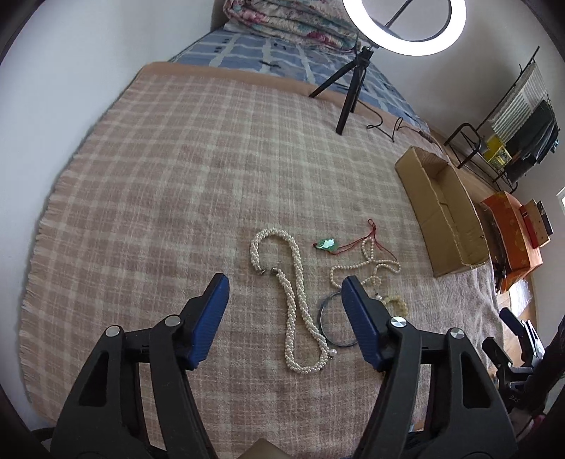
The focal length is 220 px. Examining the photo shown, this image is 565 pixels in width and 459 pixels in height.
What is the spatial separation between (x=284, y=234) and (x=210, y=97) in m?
0.31

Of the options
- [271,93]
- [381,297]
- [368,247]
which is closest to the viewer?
[381,297]

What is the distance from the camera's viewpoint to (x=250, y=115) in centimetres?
36.3

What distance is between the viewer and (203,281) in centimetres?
21.0

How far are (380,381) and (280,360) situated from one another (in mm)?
139

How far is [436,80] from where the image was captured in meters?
1.25

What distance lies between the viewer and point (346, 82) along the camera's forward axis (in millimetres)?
674

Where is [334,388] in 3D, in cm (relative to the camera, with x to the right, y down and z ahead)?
(5.8, 18.8, 18.9)

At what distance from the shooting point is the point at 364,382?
0.647 ft

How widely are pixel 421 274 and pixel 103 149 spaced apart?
1.800ft

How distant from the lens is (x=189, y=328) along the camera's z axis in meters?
0.07

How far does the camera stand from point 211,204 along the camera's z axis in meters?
0.25

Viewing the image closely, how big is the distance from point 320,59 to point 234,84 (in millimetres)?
614

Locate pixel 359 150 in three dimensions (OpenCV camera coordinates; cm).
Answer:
(15.3, -14.5, 40.4)

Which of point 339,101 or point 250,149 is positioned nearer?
point 250,149

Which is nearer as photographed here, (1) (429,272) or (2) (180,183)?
(2) (180,183)

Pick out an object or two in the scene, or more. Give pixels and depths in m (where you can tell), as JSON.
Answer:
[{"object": "thin pearl strand", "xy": [354, 266]}, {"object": "twisted pearl necklace", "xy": [292, 303]}, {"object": "plaid blanket", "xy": [176, 176], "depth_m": 0.257}, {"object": "ring light", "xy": [405, 31]}, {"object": "cardboard box", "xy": [445, 211]}, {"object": "blue bangle", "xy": [335, 323]}]

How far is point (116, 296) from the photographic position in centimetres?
17.0
